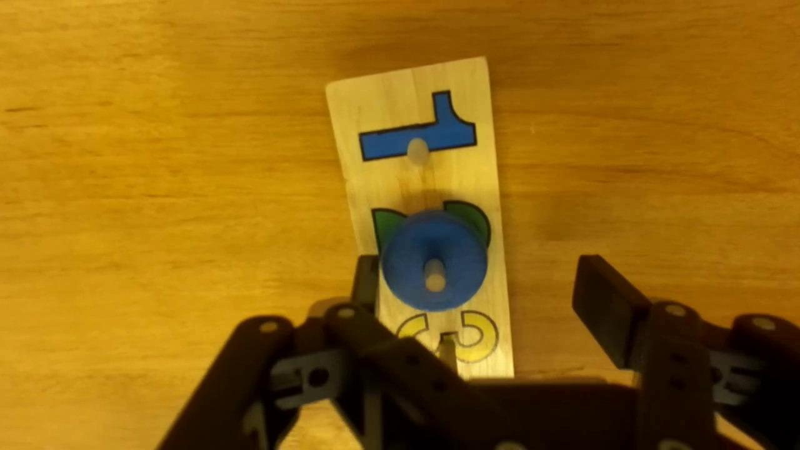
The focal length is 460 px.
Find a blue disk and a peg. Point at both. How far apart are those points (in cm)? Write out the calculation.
Blue disk: pixel (410, 265), depth ≈ 16.2 cm
Peg: pixel (435, 276), depth ≈ 15.6 cm
Gap across the image ≈ 0.9 cm
Depth gap = 16.2 − 15.6 = 0.6 cm
Straight-line distance = √(gap across the image² + depth gap²) = √(0.9² + 0.6²) = 1.1 cm
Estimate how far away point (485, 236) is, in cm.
17.6
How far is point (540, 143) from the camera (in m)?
0.166
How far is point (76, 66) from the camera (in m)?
0.162
